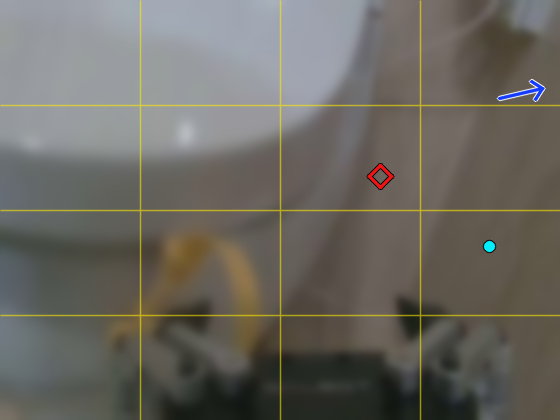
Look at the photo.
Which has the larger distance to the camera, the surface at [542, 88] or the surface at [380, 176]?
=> It's the surface at [380, 176].
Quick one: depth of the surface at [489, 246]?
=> It's 27.9 inches away.
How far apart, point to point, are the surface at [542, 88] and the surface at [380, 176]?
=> Around 12.4 inches, point to point.
